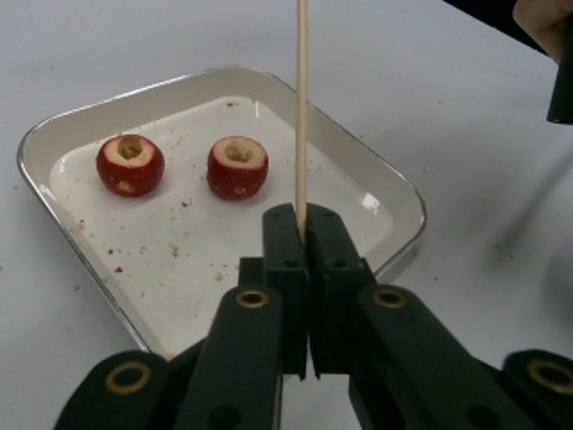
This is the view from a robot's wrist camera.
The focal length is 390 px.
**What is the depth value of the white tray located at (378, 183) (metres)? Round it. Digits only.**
0.21

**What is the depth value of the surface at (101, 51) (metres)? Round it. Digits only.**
0.25

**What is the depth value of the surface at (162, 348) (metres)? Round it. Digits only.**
0.14

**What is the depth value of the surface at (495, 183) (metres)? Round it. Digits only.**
0.26

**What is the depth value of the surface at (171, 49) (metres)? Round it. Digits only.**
0.27

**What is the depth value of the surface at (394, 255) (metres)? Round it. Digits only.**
0.17

